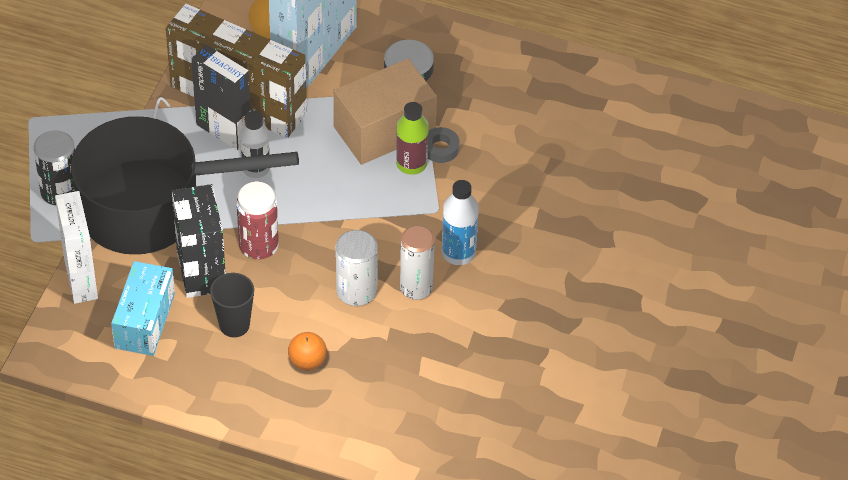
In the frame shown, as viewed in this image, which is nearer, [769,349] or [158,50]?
[769,349]

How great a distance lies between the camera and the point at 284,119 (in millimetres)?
4295

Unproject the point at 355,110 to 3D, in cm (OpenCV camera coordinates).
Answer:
(-11.3, -21.4, 424.4)

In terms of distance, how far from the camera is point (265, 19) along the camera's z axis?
441.4cm

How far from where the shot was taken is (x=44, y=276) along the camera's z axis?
503.7cm

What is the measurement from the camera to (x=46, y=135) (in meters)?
4.165

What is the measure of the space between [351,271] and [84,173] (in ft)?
1.647

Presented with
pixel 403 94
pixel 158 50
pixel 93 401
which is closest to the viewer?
pixel 93 401

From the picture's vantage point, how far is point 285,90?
4233 mm

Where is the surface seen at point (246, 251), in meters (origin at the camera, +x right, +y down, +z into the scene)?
(-0.287, 0.019, 4.161)

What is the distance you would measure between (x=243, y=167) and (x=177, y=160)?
165 millimetres

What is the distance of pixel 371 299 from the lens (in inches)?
162.26

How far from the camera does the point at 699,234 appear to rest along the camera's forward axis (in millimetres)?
4226

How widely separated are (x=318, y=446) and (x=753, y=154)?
932mm

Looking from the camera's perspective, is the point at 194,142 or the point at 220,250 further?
the point at 194,142

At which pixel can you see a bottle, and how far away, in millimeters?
[412,140], 4218 millimeters

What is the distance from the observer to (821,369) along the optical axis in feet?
13.338

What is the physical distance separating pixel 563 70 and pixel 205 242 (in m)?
0.776
